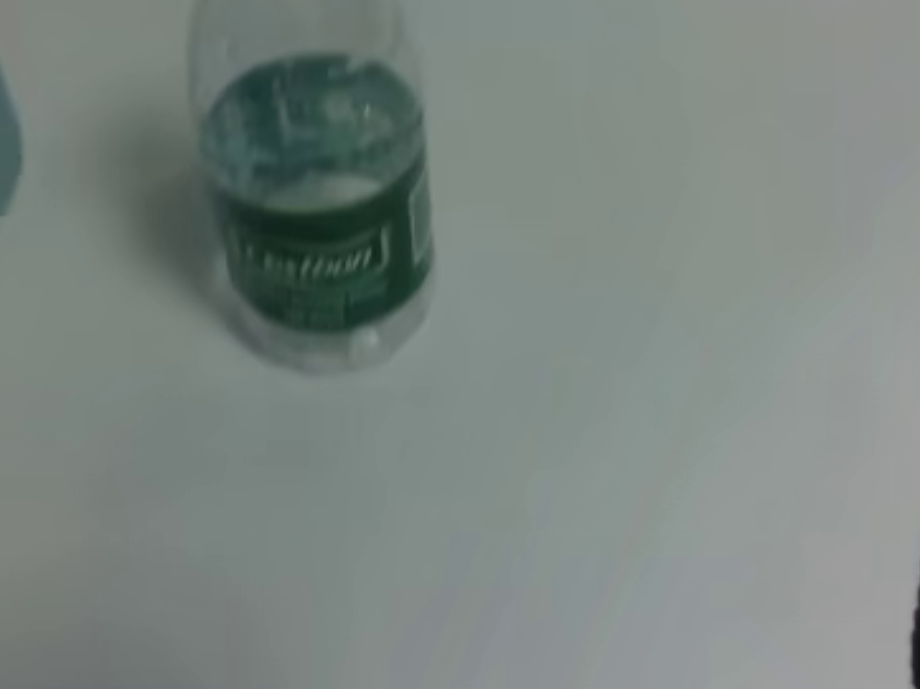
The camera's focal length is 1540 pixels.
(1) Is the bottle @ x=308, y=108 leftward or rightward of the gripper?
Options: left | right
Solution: left
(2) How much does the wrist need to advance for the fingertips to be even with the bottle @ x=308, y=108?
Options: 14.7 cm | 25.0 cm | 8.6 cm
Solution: 25.0 cm
